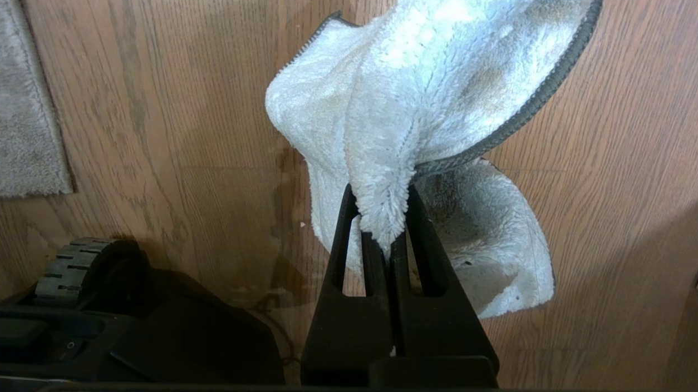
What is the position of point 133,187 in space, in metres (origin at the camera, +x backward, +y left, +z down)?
(-0.476, 0.287, -0.012)

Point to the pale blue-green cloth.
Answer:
(427,96)

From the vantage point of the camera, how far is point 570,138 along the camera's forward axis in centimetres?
44.7

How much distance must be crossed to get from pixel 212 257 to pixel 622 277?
1.951 feet

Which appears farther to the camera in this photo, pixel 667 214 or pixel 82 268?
pixel 667 214

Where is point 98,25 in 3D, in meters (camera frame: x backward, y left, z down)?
(-0.401, 0.283, -0.192)

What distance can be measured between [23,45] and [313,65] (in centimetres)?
42.2

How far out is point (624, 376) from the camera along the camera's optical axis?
1.932 ft

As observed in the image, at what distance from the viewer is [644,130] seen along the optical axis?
0.443 metres

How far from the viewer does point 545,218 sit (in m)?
0.491

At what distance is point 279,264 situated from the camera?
0.520 m

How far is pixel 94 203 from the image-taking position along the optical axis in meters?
0.487

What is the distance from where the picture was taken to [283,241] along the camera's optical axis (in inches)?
19.90

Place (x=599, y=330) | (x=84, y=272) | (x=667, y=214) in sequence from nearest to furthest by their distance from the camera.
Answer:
(x=84, y=272), (x=667, y=214), (x=599, y=330)

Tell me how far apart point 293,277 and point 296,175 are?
15.8 centimetres

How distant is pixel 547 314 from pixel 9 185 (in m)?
0.765

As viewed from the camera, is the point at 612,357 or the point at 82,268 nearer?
the point at 82,268

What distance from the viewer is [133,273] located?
0.475 m
